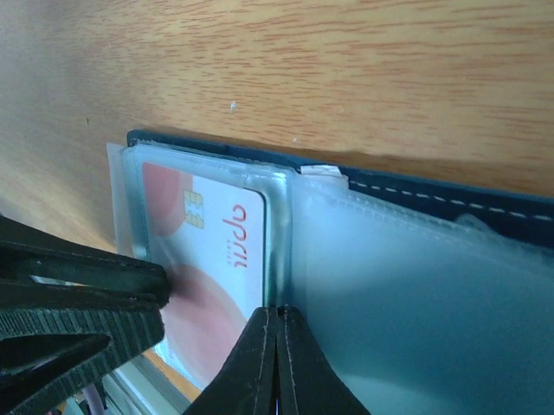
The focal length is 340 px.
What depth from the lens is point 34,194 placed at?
25.7 cm

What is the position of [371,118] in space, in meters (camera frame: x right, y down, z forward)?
(0.020, -0.018, 0.071)

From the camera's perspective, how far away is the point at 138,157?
0.117 meters

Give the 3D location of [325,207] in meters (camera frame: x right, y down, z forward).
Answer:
(0.011, 0.001, 0.078)

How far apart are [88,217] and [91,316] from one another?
0.115 meters

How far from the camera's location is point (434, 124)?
63 millimetres

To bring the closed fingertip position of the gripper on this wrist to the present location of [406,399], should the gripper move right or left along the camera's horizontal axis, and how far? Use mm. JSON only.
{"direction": "right", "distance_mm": 29}

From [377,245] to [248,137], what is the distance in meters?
0.046

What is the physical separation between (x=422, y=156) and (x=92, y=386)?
0.286 meters

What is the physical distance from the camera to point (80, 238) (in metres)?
0.213

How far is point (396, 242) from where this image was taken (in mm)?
68

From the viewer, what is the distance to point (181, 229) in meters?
0.110

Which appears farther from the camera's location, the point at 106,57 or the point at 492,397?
the point at 106,57

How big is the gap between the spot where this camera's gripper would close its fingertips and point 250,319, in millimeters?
15

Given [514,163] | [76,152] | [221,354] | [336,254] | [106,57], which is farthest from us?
[76,152]

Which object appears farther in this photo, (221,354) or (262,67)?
(221,354)

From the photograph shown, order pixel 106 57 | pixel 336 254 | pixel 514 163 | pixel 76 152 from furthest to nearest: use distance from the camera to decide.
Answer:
1. pixel 76 152
2. pixel 106 57
3. pixel 336 254
4. pixel 514 163

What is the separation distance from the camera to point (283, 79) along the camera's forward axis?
83mm

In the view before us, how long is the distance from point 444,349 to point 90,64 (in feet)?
0.543

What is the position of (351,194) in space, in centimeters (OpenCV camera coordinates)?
(1.7, -0.2, 7.4)

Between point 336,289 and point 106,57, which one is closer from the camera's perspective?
point 336,289

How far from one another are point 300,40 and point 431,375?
0.256 feet

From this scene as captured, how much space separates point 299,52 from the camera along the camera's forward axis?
78mm

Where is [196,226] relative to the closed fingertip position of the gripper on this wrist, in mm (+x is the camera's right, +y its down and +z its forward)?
(-24, -27, 8)

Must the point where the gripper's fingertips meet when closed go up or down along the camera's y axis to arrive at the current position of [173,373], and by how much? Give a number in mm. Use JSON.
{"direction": "down", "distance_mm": 52}

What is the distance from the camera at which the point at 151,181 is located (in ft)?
0.375
